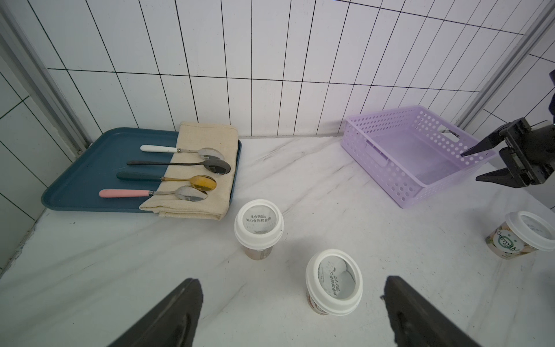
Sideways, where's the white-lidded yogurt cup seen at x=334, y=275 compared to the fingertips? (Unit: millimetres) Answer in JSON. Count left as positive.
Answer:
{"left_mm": -61}
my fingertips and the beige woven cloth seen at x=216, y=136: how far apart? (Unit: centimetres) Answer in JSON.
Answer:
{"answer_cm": 43}
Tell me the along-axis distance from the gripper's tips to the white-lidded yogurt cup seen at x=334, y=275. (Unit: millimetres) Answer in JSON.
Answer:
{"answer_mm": 103}
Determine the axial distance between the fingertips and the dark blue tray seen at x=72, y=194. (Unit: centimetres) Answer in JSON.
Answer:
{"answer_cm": 23}
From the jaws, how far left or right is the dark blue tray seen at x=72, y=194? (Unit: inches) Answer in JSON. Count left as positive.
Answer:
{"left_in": 15}
